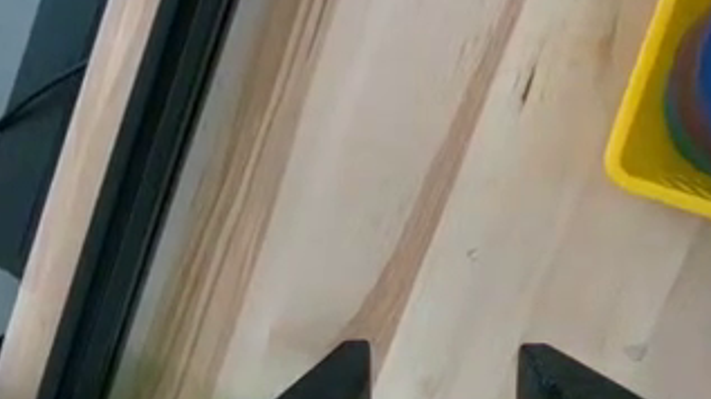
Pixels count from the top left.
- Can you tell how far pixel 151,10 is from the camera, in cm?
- Close to 26.0 cm.
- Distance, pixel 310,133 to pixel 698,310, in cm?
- I'd say 15.6 cm.
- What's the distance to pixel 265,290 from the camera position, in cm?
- About 27.2 cm.
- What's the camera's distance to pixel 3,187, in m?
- About 0.658 m.
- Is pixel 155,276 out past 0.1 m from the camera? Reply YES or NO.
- YES
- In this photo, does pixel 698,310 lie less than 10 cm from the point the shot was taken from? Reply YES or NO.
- NO
